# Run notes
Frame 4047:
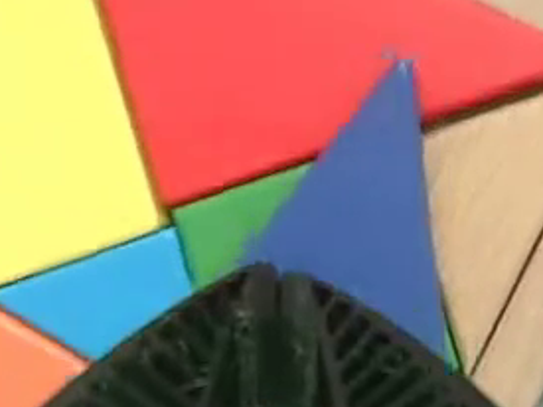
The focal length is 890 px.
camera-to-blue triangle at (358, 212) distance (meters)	0.130
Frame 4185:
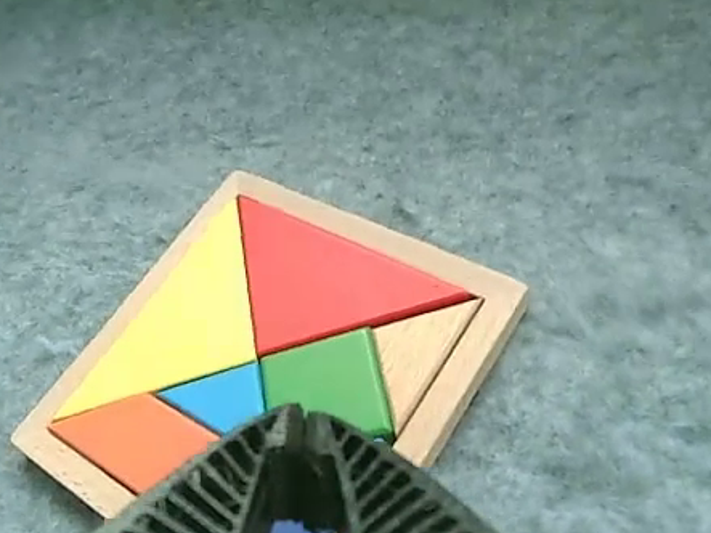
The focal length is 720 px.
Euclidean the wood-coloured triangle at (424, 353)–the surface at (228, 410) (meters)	0.060
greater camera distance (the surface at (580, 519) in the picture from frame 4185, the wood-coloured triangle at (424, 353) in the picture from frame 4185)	wood-coloured triangle at (424, 353) in the picture from frame 4185
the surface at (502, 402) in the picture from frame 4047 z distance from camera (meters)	0.131
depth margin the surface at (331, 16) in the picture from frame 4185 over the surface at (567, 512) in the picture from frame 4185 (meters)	0.141
